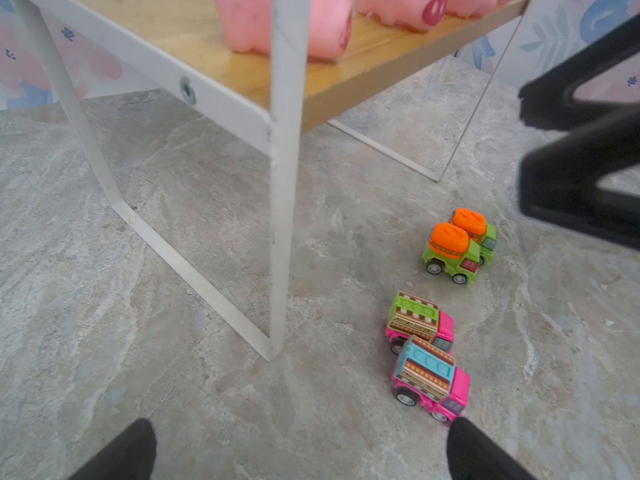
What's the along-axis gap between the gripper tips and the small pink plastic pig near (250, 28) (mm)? 58
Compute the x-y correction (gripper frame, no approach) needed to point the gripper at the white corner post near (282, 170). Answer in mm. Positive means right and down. [-5, -68]
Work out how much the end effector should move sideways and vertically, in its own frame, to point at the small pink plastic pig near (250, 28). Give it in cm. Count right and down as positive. [-1.5, -10.6]
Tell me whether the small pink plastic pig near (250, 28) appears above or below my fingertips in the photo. above
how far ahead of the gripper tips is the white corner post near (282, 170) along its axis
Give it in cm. 3.6
